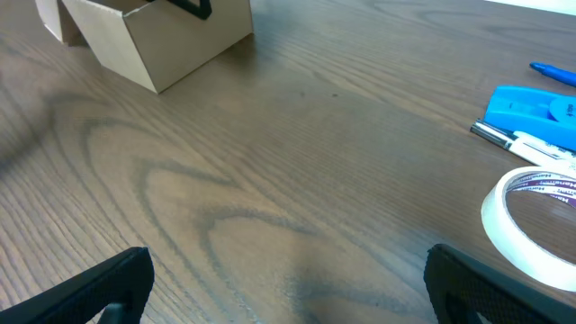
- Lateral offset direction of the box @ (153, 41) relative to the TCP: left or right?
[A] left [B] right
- A
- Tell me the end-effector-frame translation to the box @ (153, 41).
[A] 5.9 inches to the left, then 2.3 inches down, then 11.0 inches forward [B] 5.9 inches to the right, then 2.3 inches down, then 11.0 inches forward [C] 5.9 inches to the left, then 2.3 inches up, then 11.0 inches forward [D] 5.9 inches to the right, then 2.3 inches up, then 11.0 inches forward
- C
